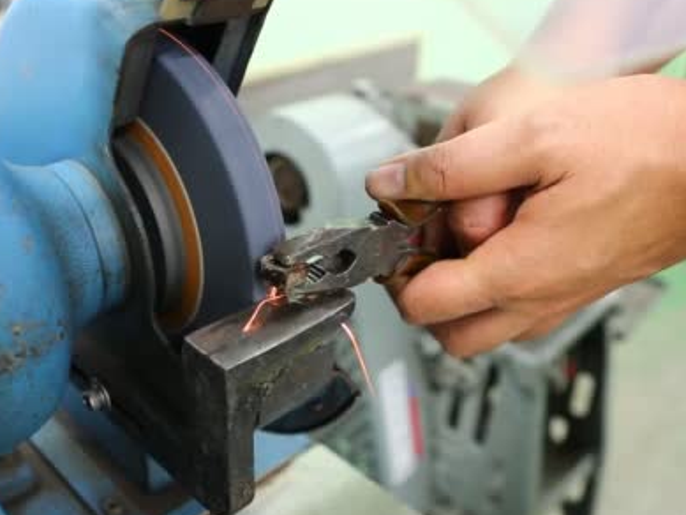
- the grinding wheel at x=184, y=256 z-depth (millimeters): 378
- the grinding wheel at x=184, y=256 / the point at x=140, y=381 distance (millimeters): 74
- the point at x=521, y=253 camera depth (millimeters): 384
- est. distance the point at x=521, y=253 to the point at x=484, y=212 (millimeters): 29
